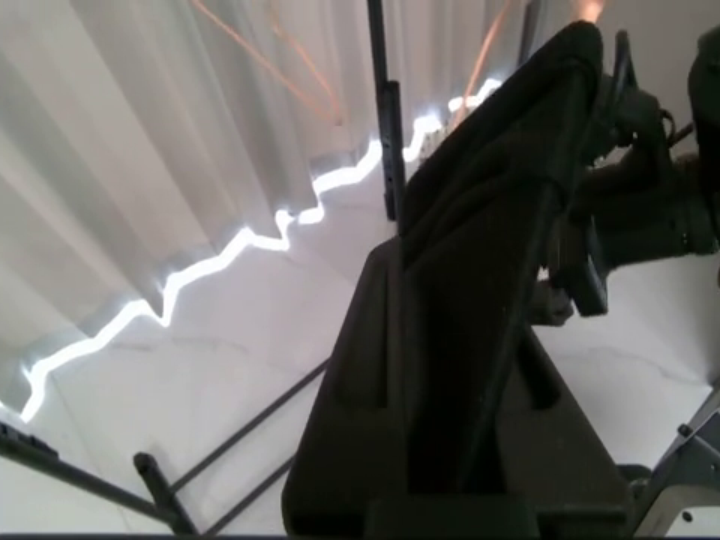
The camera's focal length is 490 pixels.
Depth reading at pixel <5, 161> in millimetres? Leave out the unit.

980

Say how far pixel <612, 353> is from pixel <392, 164>. I need it in millimetres. Leave out the unit.

783

Pixel <392, 164> is it farther from camera than pixel <612, 353>? Write 1 for yes and 0 for no.

0

hey which is further back, pixel <125, 323> or pixel <120, 44>

pixel <125, 323>

depth from camera for pixel <686, 53>
I need it in millimetres. Leave out the unit.

1296

I'd like the distance from the camera to pixel <126, 444>. I need it in millimetres. Leave out the unit.

1204

